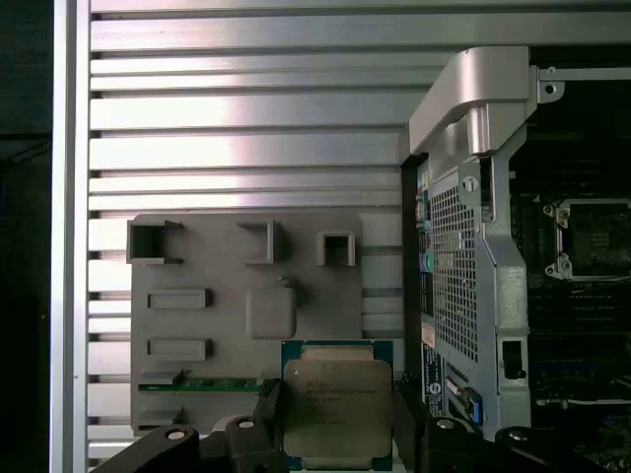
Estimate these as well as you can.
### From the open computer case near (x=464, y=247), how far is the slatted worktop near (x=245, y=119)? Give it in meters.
Roughly 0.243 m

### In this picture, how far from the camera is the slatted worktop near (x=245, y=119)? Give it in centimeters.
Roughly 38.1 cm

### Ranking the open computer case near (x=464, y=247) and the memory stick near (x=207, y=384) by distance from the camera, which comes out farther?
The memory stick

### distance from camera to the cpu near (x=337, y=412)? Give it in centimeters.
Roughly 15.1 cm

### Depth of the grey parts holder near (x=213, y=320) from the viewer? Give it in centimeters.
Roughly 36.5 cm

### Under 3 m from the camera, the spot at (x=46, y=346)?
Yes

